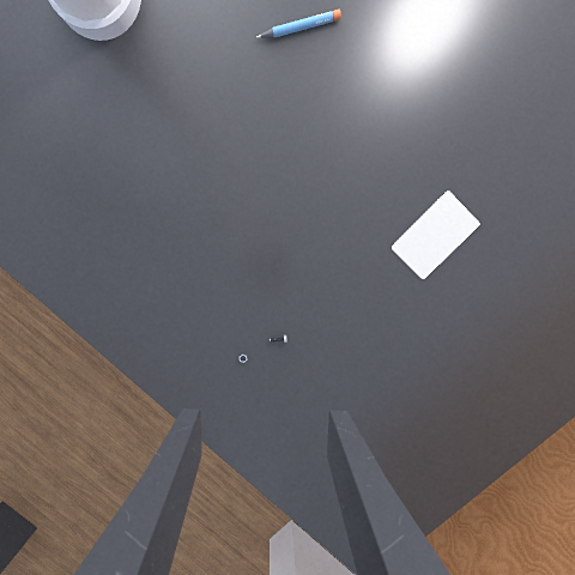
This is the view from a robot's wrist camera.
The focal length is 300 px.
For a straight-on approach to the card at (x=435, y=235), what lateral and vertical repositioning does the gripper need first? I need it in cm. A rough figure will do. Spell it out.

nineteen centimetres right and six centimetres up

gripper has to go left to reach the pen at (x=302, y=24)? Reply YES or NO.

NO

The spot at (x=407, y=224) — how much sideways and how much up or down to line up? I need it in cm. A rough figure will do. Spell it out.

sixteen centimetres right and seven centimetres up

